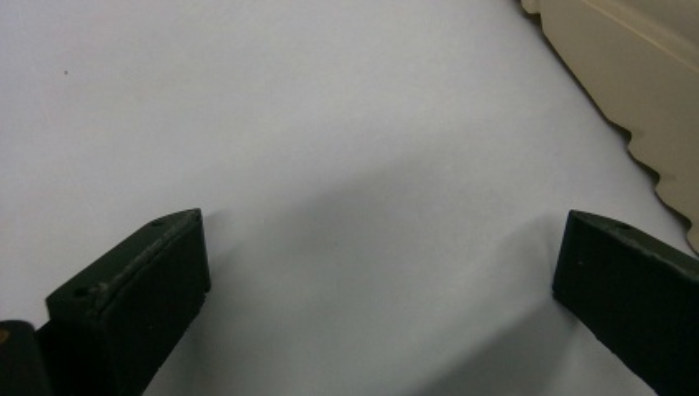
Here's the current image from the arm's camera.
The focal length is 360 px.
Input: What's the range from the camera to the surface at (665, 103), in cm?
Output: 12.9
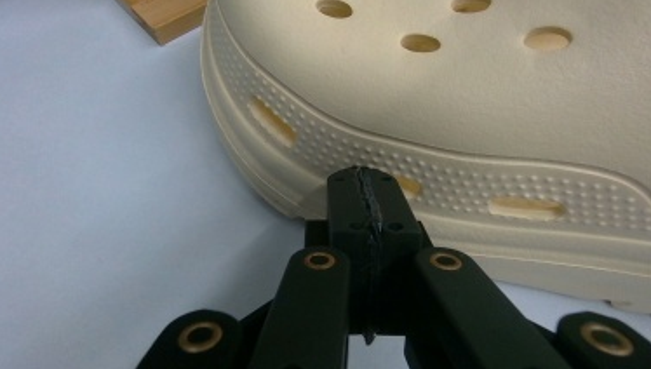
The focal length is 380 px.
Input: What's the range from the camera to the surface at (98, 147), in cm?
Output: 15.1
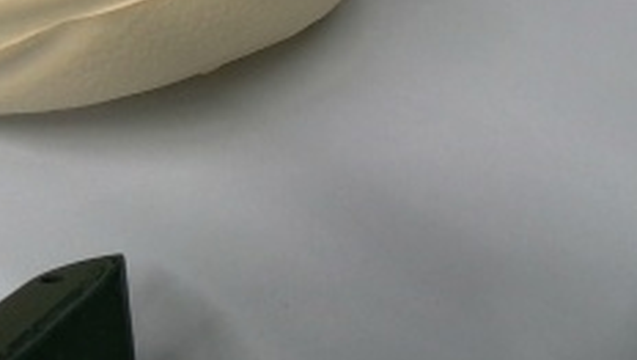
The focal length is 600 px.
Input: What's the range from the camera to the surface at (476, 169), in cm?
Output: 12.6
